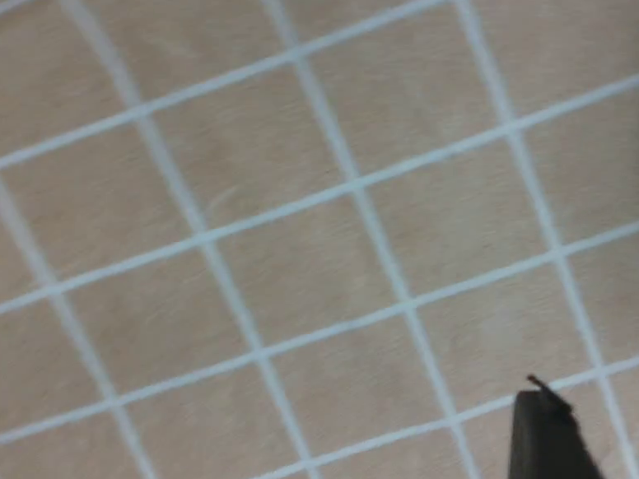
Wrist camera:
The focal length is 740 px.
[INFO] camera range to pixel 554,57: 8.3 in.
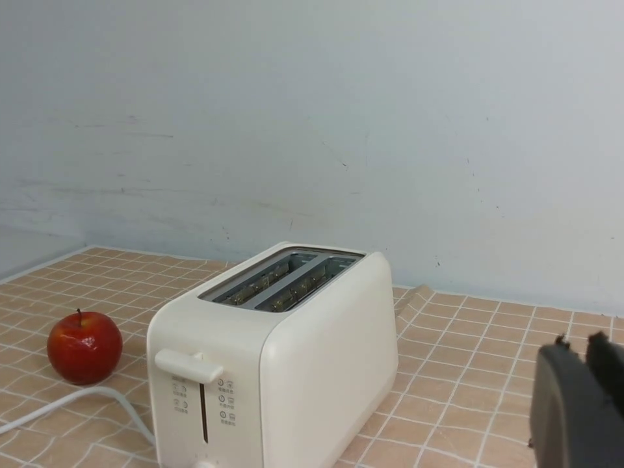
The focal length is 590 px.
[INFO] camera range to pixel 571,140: 29.6 in.
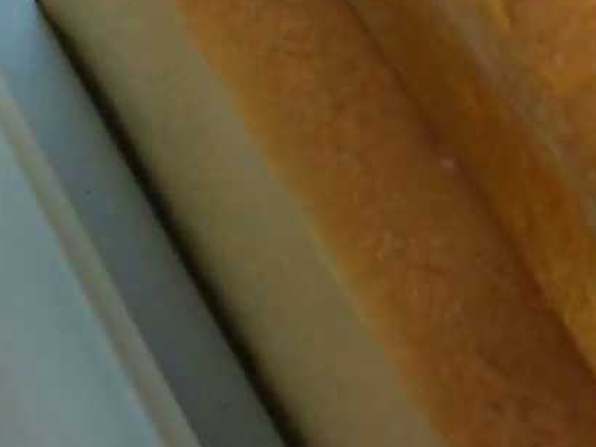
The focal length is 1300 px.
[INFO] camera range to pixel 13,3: 7.6 in.
